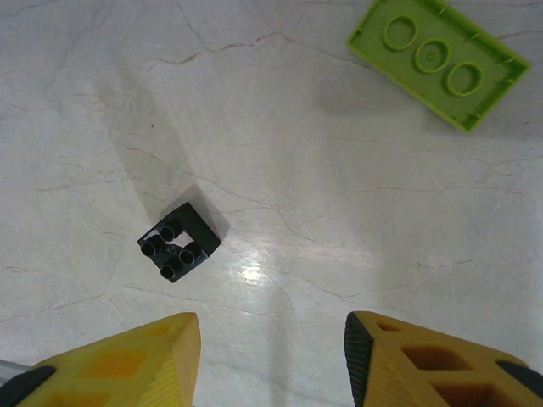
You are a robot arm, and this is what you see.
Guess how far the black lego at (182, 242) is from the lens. The camera is 18.0 centimeters from the black lego at (182, 242).
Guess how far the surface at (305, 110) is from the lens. The camera is 16.2 centimeters from the surface at (305, 110).
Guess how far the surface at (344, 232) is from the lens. The camera is 17.6 centimeters from the surface at (344, 232).
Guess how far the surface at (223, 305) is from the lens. The camera is 20.9 centimeters from the surface at (223, 305).
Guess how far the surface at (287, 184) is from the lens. The camera is 17.5 centimeters from the surface at (287, 184).
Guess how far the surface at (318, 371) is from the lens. The camera is 20.7 centimeters from the surface at (318, 371).
